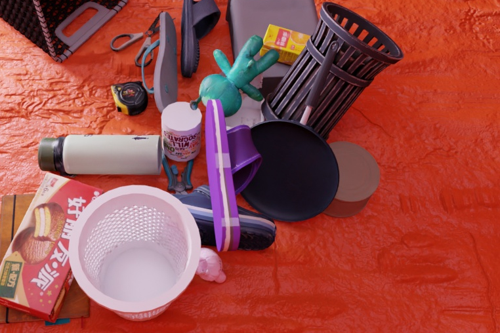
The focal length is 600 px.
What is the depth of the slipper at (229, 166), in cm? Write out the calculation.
Opposite edges: (219, 99), (230, 250)
Real span across the line of sight: about 25.6 cm
Span in pixels = sqrt((230 - 219)^2 + (250 - 99)^2) = 151 px
Depth = focal length * real span / span in pixels = 600 * 25.6 / 151 = 101.7 cm
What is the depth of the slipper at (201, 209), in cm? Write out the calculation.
Opposite edges: (173, 194), (269, 246)
Real span across the line of sight: about 19.7 cm
Span in pixels = sqrt((269 - 173)^2 + (246 - 194)^2) = 109 px
Depth = focal length * real span / span in pixels = 600 * 19.7 / 109 = 108.4 cm
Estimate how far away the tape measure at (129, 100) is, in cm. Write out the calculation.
Opposite edges: (112, 95), (148, 95)
Real span across the line of sight: about 7.3 cm
Span in pixels = 148 - 112 = 36 px
Depth = focal length * real span / span in pixels = 600 * 7.3 / 36 = 121.7 cm
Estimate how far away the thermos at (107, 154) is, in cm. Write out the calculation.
Opposite edges: (38, 154), (162, 154)
Real span across the line of sight: about 23.7 cm
Span in pixels = 162 - 38 = 124 px
Depth = focal length * real span / span in pixels = 600 * 23.7 / 124 = 114.7 cm
